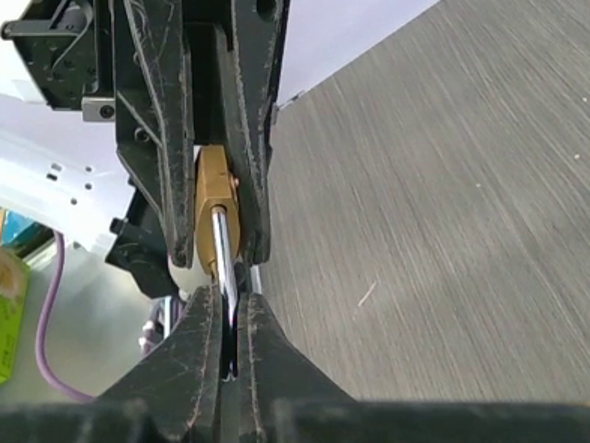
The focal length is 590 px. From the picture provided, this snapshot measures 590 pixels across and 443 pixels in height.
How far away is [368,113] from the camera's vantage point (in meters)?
0.62

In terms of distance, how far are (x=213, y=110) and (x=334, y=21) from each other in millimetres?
569

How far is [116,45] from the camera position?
0.673ft

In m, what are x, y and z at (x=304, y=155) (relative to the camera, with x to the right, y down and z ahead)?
(0.009, -0.072, 0.648)

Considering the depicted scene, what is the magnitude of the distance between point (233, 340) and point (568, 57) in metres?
0.49

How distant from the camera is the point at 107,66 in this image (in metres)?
0.23

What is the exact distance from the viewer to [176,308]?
627mm

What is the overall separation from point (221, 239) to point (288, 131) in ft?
1.80

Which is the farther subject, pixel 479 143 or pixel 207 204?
pixel 479 143

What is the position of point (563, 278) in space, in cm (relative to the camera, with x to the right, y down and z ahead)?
(17.7, 3.8, 40.5)

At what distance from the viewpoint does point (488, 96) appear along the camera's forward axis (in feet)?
1.76

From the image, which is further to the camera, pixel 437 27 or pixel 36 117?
pixel 36 117

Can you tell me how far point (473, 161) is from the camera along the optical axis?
0.51 m

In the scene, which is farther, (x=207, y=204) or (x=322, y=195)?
(x=322, y=195)

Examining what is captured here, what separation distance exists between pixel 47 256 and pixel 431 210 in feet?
2.05

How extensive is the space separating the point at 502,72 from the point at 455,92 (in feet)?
0.14

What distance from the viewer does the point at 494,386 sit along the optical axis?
38.9 cm

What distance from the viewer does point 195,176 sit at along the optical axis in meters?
0.18

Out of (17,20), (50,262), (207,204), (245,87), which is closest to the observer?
(207,204)

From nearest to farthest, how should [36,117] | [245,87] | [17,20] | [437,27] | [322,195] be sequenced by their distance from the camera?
1. [245,87]
2. [17,20]
3. [322,195]
4. [437,27]
5. [36,117]

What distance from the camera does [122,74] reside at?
0.21 metres

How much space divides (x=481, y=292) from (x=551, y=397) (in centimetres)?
9.0

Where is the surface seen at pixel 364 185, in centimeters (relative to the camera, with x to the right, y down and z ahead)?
(6.4, -3.4, 56.7)
